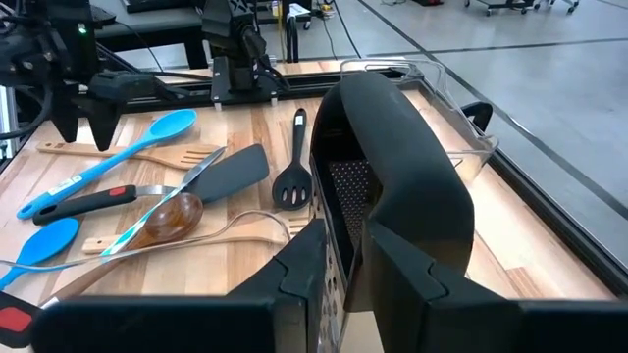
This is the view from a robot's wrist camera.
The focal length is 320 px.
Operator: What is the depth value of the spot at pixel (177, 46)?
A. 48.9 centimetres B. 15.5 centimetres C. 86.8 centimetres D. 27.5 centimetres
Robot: C
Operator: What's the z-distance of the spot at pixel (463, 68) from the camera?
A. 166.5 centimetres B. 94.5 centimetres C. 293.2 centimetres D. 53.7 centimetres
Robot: C
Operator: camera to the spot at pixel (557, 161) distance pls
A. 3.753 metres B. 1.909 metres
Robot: B
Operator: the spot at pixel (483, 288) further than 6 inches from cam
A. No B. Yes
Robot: A
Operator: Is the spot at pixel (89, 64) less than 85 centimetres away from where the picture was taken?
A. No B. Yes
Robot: B
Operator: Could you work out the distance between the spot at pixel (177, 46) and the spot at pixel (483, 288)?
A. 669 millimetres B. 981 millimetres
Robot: B
